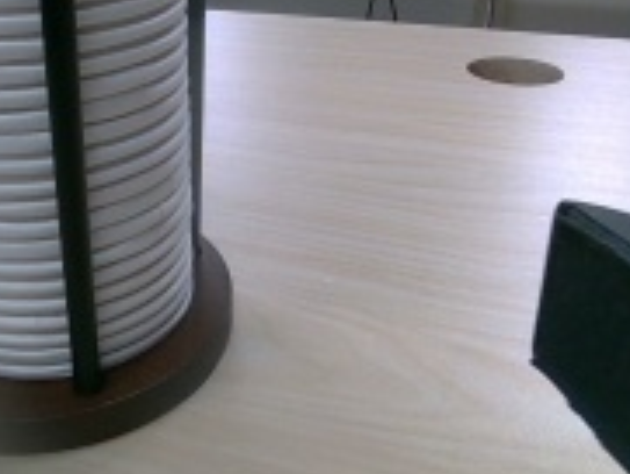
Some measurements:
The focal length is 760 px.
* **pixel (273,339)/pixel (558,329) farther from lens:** pixel (273,339)
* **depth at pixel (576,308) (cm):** 9
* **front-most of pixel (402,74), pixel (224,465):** pixel (224,465)
